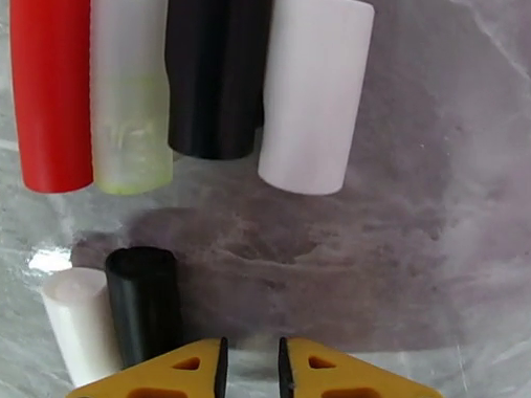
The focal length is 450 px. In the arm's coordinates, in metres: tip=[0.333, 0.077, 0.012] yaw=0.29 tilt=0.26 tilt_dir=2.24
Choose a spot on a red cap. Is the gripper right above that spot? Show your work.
Red cap: at (49, 8)
Going straight down, the gripper lands at: (263, 338)
Gap right in the picture ≈ -0.034 m
Gap up in the picture ≈ 0.074 m
Picture right, in the arm's axes = (cos(yaw), sin(yaw)) = (cos(0.29), sin(0.29)) = (0.958, 0.286)
Picture up, in the arm's axes = (-sin(yaw), cos(yaw)) = (-0.286, 0.958)
Move = gap right × picture right + gap up × picture up = -0.034 × (0.958, 0.286) + 0.074 × (-0.286, 0.958) = (-0.054, 0.061) m
Target = tip + move = (0.333, 0.077) + (-0.054, 0.061) = (0.279, 0.138) m
Distance to move = √((-0.054)² + 0.061²) = 0.081 m
Lined up (within 0.02 m)? 0.081 ≥ 0.02, so no
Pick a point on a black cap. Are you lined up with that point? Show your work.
Black cap: at (220, 0)
Going straight down, the gripper lands at: (263, 338)
Gap right in the picture ≈ -0.005 m
Gap up in the picture ≈ 0.072 m
Picture right, in the arm's axes = (cos(yaw), sin(yaw)) = (cos(0.29), sin(0.29)) = (0.958, 0.286)
Picture up, in the arm's axes = (-sin(yaw), cos(yaw)) = (-0.286, 0.958)
Move = gap right × picture right + gap up × picture up = -0.005 × (0.958, 0.286) + 0.072 × (-0.286, 0.958) = (-0.025, 0.068) m
Target = tip + move = (0.333, 0.077) + (-0.025, 0.068) = (0.308, 0.145) m
Distance to move = √((-0.025)² + 0.068²) = 0.072 m
Lined up (within 0.02 m)? 0.072 ≥ 0.02, so no
